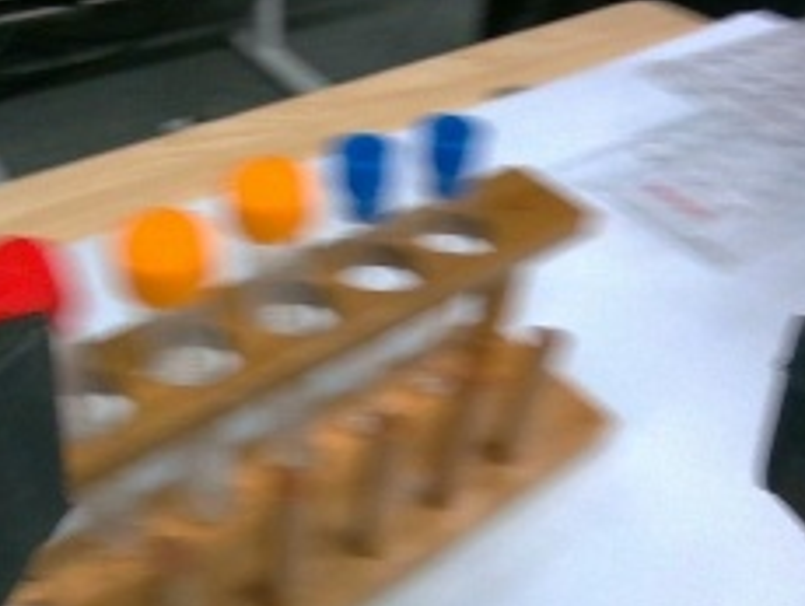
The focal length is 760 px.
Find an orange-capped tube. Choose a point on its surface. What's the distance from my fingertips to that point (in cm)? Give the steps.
Where the fingertips would meet: pixel (408, 370), depth ~ 11.4 cm
Orange-capped tube: pixel (166, 239), depth ~ 15.6 cm
Forward = object depth - fingertip depth = 15.6 - 11.4 = 4.2 cm
Right of the fingertips ~ -4.6 cm
Down from the fingertips ~ -2.4 cm
Total distance = sqrt(forward**2 + right**2 + down**2) = sqrt(4.2**2 + (-4.6)**2 + (-2.4)**2) = 6.7 cm
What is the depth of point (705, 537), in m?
0.256
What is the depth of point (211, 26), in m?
2.005
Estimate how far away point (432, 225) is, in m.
0.229
